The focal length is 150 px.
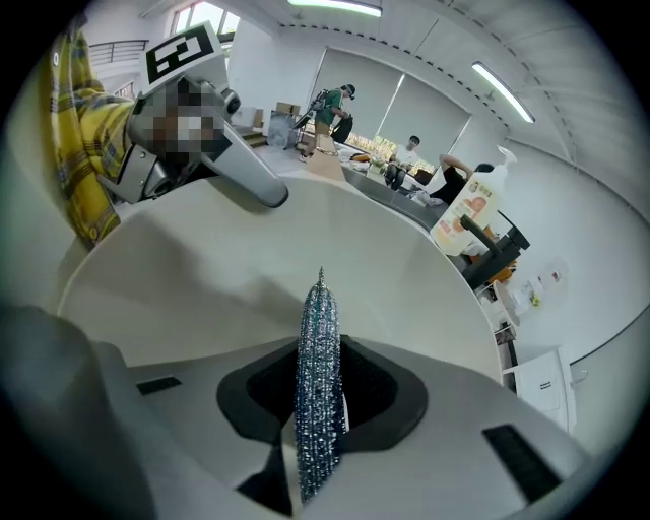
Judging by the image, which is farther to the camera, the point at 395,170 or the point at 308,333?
the point at 395,170

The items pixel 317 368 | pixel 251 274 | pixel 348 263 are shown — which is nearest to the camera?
pixel 317 368

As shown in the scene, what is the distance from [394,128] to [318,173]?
374.5 centimetres

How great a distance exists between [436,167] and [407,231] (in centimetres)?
406.7

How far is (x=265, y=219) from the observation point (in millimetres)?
145

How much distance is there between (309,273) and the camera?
17.2 centimetres

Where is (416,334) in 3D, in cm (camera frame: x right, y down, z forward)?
(9.8, 8.1, 14.3)

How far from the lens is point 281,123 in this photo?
2.416 m

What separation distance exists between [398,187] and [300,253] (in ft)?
8.840

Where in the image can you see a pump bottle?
(477,195)

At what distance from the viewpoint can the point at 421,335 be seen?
13.9 centimetres

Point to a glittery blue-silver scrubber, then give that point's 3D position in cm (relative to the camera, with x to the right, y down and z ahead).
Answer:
(317, 377), at (-0.5, 6.1, 6.8)

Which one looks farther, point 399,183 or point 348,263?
point 399,183

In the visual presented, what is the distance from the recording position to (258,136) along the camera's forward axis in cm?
272.3

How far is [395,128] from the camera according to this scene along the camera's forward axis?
2.426 m

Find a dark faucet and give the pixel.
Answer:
(493, 254)

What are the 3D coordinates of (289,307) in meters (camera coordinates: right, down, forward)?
(-0.038, 0.049, 0.154)

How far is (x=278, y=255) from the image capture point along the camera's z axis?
16.1 centimetres

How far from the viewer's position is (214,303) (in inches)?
4.85

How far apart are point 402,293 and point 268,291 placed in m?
0.150
